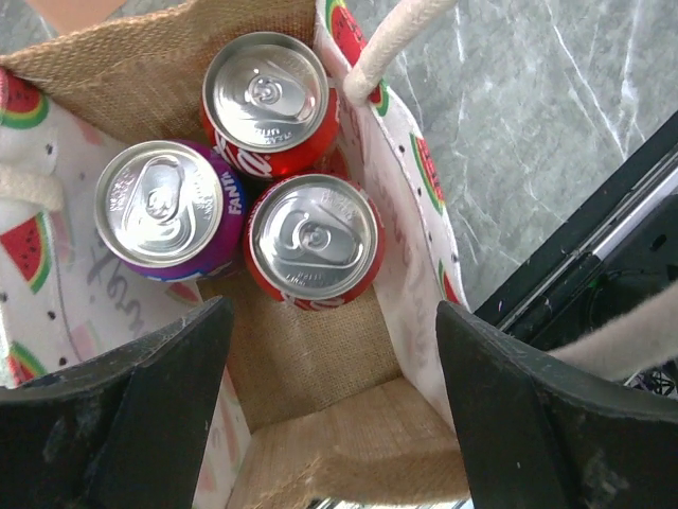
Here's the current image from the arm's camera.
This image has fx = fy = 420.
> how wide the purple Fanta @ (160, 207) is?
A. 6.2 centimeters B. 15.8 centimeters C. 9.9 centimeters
A.
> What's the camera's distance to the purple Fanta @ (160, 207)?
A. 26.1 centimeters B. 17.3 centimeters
B.
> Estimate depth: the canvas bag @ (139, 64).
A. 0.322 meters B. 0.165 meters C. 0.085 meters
B.
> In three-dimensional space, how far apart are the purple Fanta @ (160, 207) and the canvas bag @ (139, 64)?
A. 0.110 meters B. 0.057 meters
B.
